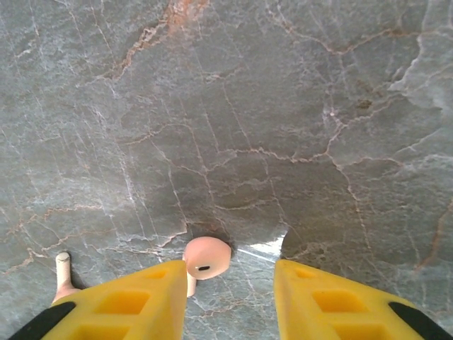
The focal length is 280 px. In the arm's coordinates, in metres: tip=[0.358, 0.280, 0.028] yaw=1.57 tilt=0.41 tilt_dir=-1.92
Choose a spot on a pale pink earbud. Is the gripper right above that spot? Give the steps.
Pale pink earbud: at (207, 258)
Spot straight below the gripper: (239, 256)
Offset right in the image ~ -0.009 m
Offset up in the image ~ 0.002 m
Image right, in the arm's axes = (cos(yaw), sin(yaw)) = (cos(1.57), sin(1.57)) = (0.001, 1.000)
Image up, in the arm's axes = (-sin(yaw), cos(yaw)) = (-1.000, 0.001)
Move = offset right * image right + offset up * image up = -0.009 * (0.001, 1.000) + 0.002 * (-1.000, 0.001) = (-0.002, -0.009) m
Target = tip + move = (0.358, 0.280) + (-0.002, -0.009) = (0.356, 0.271) m
Length of the move = sqrt((-0.002)**2 + (-0.009)**2) = 0.009 m
Lined up (within 0.02 m)? 0.009 < 0.02, so yes
